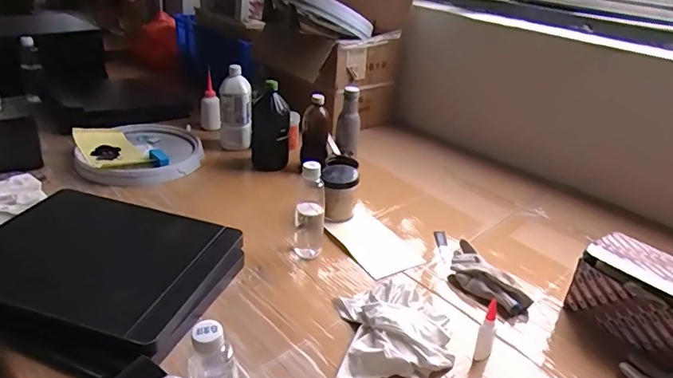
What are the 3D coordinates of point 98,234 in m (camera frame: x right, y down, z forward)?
(-0.467, 0.088, 0.963)

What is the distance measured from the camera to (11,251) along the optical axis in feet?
3.045

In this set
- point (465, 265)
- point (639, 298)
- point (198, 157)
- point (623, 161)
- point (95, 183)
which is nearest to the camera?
point (639, 298)

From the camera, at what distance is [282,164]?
131.6cm

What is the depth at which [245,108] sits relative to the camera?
1.303 m

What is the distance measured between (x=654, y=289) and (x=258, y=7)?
4.440 feet

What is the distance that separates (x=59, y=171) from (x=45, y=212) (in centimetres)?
26.2

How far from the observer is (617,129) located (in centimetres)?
137.6

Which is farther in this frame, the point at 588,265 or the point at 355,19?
the point at 355,19

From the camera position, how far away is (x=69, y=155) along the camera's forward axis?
1.150 meters

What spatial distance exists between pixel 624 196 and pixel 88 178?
1.432 metres

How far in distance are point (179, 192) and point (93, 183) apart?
0.260 metres

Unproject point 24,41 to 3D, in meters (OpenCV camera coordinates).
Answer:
(-0.920, -0.433, 1.445)

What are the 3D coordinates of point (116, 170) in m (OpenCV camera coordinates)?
(-0.526, -0.045, 1.169)

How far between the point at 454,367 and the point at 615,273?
309 mm

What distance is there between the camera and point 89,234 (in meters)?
0.959

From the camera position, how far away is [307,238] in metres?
0.928

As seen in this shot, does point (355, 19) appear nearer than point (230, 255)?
No

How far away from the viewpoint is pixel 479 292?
889 mm

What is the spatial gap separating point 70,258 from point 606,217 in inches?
52.13

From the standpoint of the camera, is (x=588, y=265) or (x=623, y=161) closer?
(x=588, y=265)

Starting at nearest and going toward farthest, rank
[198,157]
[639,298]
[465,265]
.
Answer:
[639,298] < [465,265] < [198,157]

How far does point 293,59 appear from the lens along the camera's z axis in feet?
4.775
